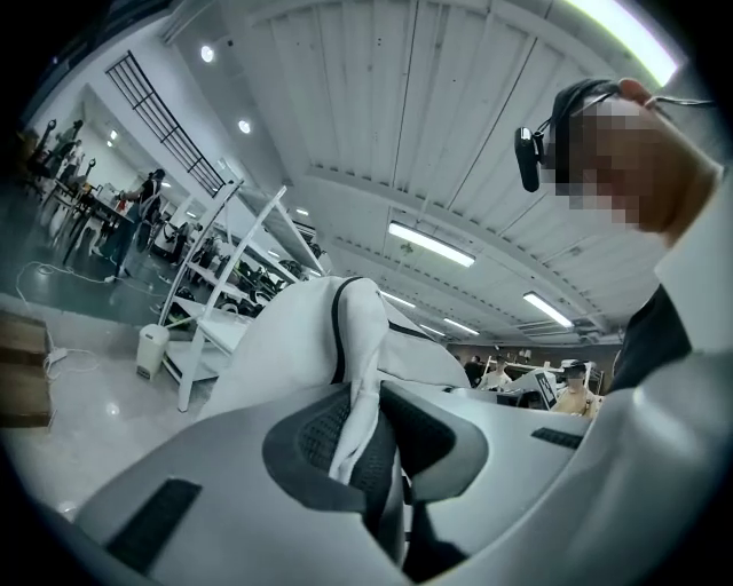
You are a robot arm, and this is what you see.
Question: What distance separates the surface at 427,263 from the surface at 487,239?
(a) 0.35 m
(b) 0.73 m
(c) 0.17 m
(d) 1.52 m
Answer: (d) 1.52 m

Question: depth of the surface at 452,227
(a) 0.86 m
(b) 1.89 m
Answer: (b) 1.89 m

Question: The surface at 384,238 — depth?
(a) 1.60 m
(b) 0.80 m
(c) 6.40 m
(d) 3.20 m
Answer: (d) 3.20 m

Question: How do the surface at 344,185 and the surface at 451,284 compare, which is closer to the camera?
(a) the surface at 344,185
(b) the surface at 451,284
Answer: (a) the surface at 344,185

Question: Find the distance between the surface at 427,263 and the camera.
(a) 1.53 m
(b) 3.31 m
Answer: (b) 3.31 m

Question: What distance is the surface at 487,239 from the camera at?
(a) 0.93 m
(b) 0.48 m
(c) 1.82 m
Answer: (c) 1.82 m

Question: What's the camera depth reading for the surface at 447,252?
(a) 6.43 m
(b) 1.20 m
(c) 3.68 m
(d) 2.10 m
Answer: (d) 2.10 m

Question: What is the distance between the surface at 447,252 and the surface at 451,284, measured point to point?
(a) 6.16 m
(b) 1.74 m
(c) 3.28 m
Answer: (b) 1.74 m

